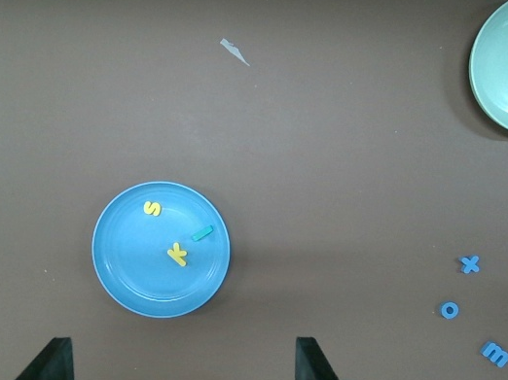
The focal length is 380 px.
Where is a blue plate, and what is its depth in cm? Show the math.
Pixel: (144, 279)
Endpoints: (92, 249), (229, 249)
Size in pixels = 229 - 92 = 137 px
Physical size ≈ 19.5 cm
Distance = focal length · physical size / size in pixels = 380 · 19.5 / 137 = 54.1 cm
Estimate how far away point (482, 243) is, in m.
0.551
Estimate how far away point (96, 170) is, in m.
0.558
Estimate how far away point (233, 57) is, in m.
0.543
